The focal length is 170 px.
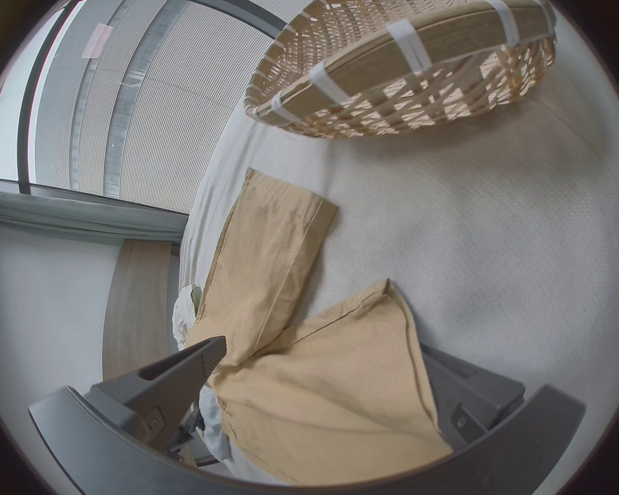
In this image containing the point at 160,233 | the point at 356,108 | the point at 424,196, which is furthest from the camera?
the point at 160,233

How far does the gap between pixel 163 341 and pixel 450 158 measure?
1232mm

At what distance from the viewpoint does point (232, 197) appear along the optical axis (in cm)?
34.2

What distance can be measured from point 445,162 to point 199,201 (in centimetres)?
98.2

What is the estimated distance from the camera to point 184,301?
18.71 inches

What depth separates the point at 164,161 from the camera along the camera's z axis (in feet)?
2.719

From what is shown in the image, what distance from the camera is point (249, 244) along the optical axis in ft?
0.795

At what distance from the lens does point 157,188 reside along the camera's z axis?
3.014 feet

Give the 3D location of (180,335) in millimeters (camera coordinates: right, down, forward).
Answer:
(-448, 304, 472)

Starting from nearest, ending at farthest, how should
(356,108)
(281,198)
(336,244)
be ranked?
1. (356,108)
2. (336,244)
3. (281,198)

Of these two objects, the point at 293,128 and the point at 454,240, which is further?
the point at 293,128

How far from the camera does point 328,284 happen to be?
13.3 cm

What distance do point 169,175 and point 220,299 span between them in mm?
1109

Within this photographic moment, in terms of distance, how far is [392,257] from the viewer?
9.9 centimetres

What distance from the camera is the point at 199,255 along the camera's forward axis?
20.50 inches

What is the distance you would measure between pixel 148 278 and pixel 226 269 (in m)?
1.084

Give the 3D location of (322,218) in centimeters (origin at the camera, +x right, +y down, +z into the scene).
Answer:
(1.0, -2.2, 13.3)

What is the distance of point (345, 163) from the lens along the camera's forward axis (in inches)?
5.25

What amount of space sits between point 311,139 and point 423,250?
15.9cm

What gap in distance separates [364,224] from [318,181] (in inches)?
2.64

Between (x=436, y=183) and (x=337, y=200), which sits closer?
(x=436, y=183)

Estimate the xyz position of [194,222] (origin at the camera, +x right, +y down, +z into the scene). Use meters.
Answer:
(-0.585, -0.130, 0.778)

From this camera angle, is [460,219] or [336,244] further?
[336,244]
